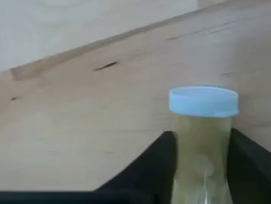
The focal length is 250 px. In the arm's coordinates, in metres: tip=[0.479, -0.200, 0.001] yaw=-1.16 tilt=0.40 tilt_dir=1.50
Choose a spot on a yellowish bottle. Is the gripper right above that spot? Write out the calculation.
Yellowish bottle: pixel (202, 157)
Spot straight below the gripper: (197, 141)
Gap right in the picture ~ 0.005 m
Gap up in the picture ~ -0.004 m
Picture right, in the arm's axes = (cos(yaw), sin(yaw)) = (cos(-1.16), sin(-1.16)) = (0.399, -0.917)
Picture up, in the arm's axes = (-sin(yaw), cos(yaw)) = (0.917, 0.399)
Move = gap right * picture right + gap up * picture up = 0.005 * (0.399, -0.917) + (-0.004) * (0.917, 0.399) = (-0.002, -0.006) m
Goal = tip + move = (0.479, -0.200) + (-0.002, -0.006) = (0.477, -0.206) m
Length of the move = sqrt((-0.002)**2 + (-0.006)**2) = 0.006 m
Lined up (within 0.02 m)? 0.006 < 0.02, so yes
